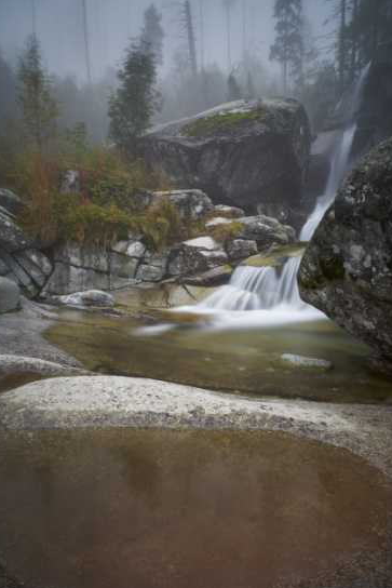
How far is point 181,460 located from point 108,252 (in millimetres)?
11394

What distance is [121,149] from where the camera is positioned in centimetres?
1982

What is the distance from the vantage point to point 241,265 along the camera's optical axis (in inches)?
493

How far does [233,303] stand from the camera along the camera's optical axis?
427 inches

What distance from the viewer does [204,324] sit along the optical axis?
28.8 feet

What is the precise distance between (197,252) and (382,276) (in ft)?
31.3

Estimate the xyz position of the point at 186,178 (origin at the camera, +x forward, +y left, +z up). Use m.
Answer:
(18.29, 0.52, 5.91)

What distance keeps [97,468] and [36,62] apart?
20027 mm

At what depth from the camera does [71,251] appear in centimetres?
1268

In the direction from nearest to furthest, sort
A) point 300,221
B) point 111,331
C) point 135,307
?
point 111,331 → point 135,307 → point 300,221

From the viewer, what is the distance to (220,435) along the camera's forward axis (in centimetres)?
265

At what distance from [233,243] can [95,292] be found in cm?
566

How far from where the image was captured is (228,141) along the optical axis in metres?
17.7

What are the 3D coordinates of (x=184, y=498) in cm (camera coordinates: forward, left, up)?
(193, 7, -116)

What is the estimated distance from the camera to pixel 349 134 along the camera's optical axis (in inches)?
982

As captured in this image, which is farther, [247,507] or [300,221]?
[300,221]

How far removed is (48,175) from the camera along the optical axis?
13691 mm

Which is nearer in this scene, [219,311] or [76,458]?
[76,458]

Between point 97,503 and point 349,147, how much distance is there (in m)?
26.8

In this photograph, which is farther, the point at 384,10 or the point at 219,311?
the point at 384,10

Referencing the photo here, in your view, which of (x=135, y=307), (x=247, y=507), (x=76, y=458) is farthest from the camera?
(x=135, y=307)

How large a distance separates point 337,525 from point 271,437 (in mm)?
904

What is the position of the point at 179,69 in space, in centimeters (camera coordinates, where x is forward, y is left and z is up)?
(4786, 220, 2978)
